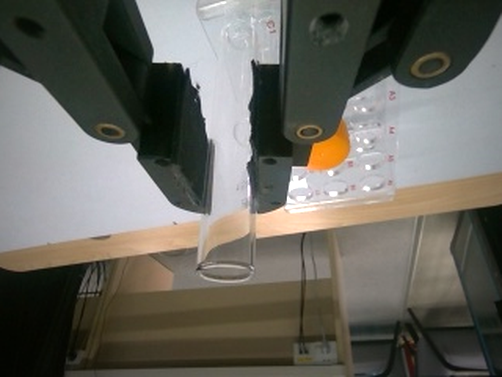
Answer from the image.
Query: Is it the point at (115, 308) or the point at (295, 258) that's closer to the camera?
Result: The point at (115, 308)
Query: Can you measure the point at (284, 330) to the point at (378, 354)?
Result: ~2.37 m
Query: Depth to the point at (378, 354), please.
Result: ~3.24 m
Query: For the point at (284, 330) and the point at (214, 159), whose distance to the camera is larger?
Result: The point at (284, 330)
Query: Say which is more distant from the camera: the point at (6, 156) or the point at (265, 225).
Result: The point at (265, 225)
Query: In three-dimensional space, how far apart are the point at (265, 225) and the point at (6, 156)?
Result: ~0.29 m
